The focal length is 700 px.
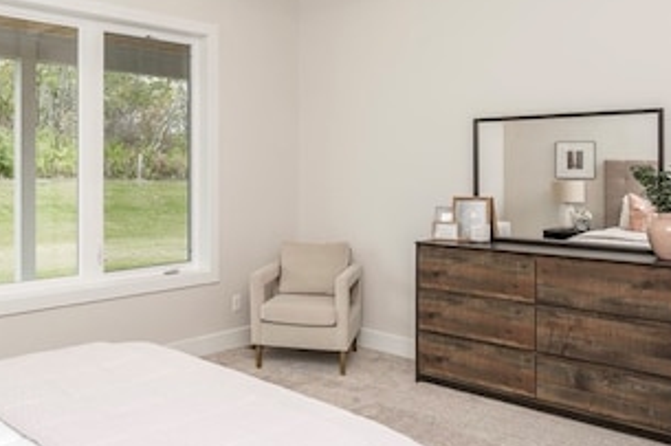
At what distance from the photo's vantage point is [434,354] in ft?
13.5

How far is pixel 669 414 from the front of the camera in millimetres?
3332

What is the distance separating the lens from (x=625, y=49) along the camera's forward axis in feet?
12.3

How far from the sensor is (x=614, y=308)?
3.45 metres

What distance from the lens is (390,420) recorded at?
361cm

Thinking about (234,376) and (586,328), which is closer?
(234,376)

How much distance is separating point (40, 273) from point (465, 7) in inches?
119

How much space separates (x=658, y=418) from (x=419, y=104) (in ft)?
7.36

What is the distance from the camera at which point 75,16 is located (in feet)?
12.7

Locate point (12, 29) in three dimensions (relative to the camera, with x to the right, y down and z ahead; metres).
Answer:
(-1.80, -1.07, 3.63)

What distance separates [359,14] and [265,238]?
174cm

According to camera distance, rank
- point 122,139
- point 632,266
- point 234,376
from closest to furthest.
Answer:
point 234,376 < point 632,266 < point 122,139

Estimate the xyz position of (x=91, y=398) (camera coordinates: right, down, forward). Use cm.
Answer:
(-73, 52, 206)

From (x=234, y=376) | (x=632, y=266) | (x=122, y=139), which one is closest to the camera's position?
(x=234, y=376)

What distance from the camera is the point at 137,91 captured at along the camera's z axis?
4.29 metres

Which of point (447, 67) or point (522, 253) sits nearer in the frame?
point (522, 253)

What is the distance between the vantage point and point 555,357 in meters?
3.67

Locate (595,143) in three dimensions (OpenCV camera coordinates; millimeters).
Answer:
(1381, -439, 3853)

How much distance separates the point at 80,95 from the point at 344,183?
1.95m

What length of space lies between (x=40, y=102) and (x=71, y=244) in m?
0.86

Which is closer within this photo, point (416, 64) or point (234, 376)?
point (234, 376)

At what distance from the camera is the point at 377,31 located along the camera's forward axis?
4.74 meters

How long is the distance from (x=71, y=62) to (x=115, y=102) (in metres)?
0.37
